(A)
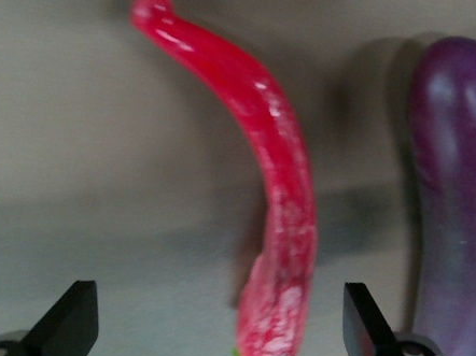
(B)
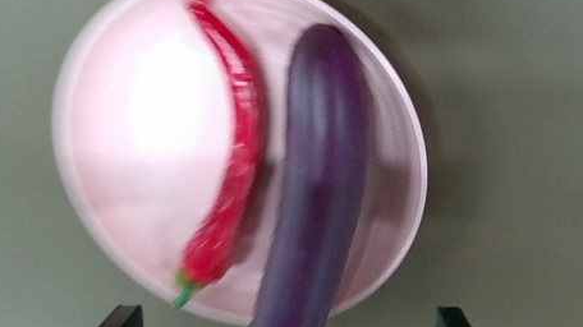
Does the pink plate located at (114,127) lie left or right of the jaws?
The side of the gripper that the pink plate located at (114,127) is on is the left.

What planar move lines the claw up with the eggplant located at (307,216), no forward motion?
To point right at the eggplant located at (307,216), I need to shift 3 mm right and 18 mm up.

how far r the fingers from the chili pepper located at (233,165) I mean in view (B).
The separation between the fingertips and the chili pepper located at (233,165) measures 125 mm.

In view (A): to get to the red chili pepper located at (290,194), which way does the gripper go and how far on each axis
In the tool frame, the red chili pepper located at (290,194) is offset from the fingertips by 26 mm right, 41 mm up and 8 mm back.

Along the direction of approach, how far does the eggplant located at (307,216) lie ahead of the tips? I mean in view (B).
Counting only the direction the gripper points, the eggplant located at (307,216) is ahead of the jaw tips by 62 mm.

